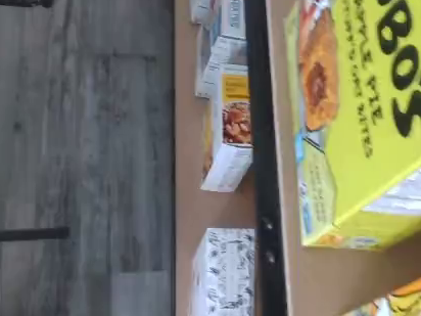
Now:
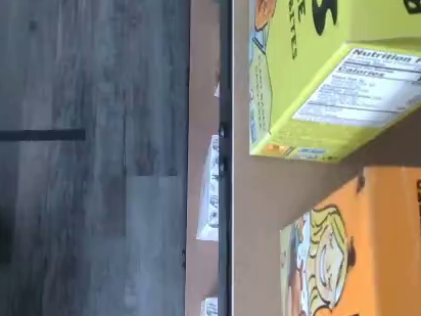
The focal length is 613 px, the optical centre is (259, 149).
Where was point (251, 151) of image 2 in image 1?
[304, 242]
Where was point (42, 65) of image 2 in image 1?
[26, 164]
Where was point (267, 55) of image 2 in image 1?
[327, 154]
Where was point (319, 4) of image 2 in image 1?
[403, 111]
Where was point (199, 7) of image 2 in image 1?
[184, 105]
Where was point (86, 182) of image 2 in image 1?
[70, 281]
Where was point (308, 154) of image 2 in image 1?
[359, 244]
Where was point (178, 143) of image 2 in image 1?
[163, 238]
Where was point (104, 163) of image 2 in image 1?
[89, 260]
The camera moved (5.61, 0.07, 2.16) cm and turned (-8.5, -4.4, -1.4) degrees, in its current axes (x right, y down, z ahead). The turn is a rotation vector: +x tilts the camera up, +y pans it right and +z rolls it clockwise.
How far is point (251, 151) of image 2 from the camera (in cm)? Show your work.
Match in image 1: (304, 242)
Lens distortion: small
Without the rotation = (304, 242) rotated by (8.5, 4.4, 1.4) degrees = (350, 152)
Disparity in x = 350 - 251 = 99 px
Pixels from centre = 350 - 259 = 91 px
Depth = (focal length * move right - pixels from centre * move ahead) / disparity = (613 * 5.61 - 91 * 2.16) / 99 = (3438.93 - 196.56) / 99 = 3242.37 / 99 = 32.8 cm
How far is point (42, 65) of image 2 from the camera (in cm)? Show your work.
Match in image 1: (26, 164)
Lens distortion: small
Without the rotation = (26, 164) rotated by (8.5, 4.4, 1.4) degrees = (78, 68)
Disparity in x = 78 - 42 = 36 px
Pixels from centre = 78 - 259 = -181 px
Depth = (focal length * move right - pixels from centre * move ahead) / disparity = (613 * 5.61 - (-181) * 2.16) / 36 = (3438.93 - (-390.96)) / 36 = 3829.89 / 36 = 106.4 cm
